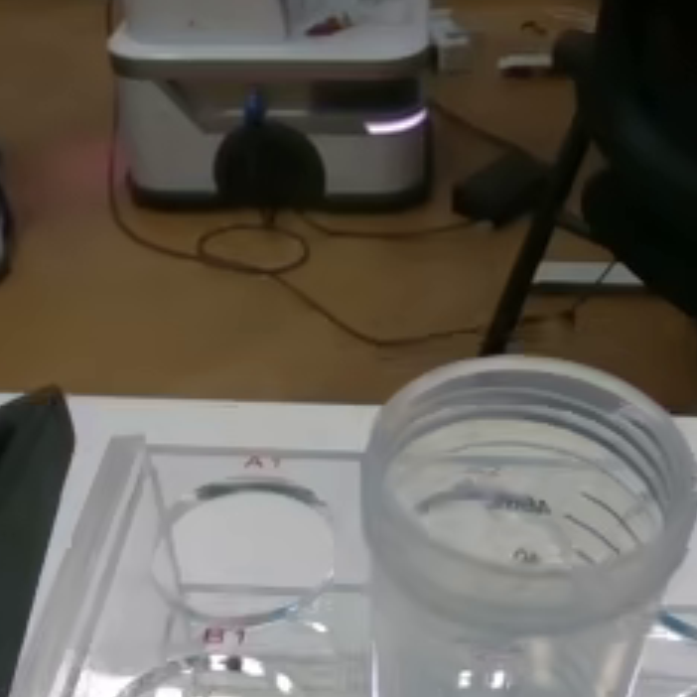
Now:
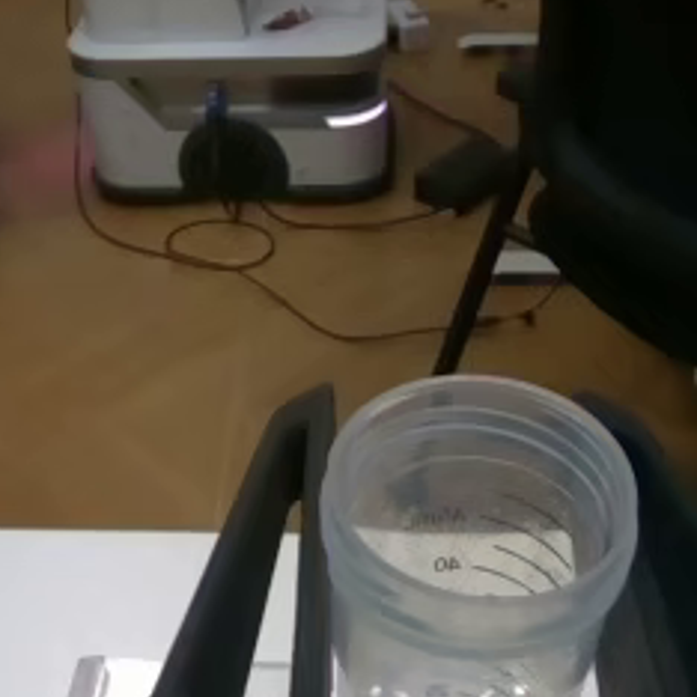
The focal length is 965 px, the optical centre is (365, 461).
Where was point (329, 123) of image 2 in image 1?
[368, 129]
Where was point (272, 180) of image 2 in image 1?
[309, 185]
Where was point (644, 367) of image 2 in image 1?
[689, 379]
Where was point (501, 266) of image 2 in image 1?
[541, 274]
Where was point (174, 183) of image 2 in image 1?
[209, 187]
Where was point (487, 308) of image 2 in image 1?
[528, 309]
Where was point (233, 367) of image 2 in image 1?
[265, 368]
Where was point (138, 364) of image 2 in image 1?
[167, 363]
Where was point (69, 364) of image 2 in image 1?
[97, 361]
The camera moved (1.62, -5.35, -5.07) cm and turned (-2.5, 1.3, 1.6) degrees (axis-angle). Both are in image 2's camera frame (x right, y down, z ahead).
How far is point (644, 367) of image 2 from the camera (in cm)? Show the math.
In image 1: (689, 379)
Lens distortion: small
Without the rotation = (689, 379) rotated by (2.5, -1.3, -1.6) degrees = (663, 328)
Disparity in y = 328 - 367 = -39 px
Pixels from centre = 328 - 461 = -133 px
Depth = (focal length * move down - pixels from centre * move ahead) / disparity = (965 * (-5.35) - (-133) * (-5.07)) / (-39) = (-5162.75 - 674.31) / (-39) = -5837.06 / (-39) = 149.7 cm
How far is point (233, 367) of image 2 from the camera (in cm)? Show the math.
In image 1: (265, 368)
Lens distortion: small
Without the rotation = (265, 368) rotated by (2.5, -1.3, -1.6) degrees = (239, 328)
Disparity in y = 328 - 367 = -39 px
Pixels from centre = 328 - 461 = -133 px
Depth = (focal length * move down - pixels from centre * move ahead) / disparity = (965 * (-5.35) - (-133) * (-5.07)) / (-39) = (-5162.75 - 674.31) / (-39) = -5837.06 / (-39) = 149.7 cm
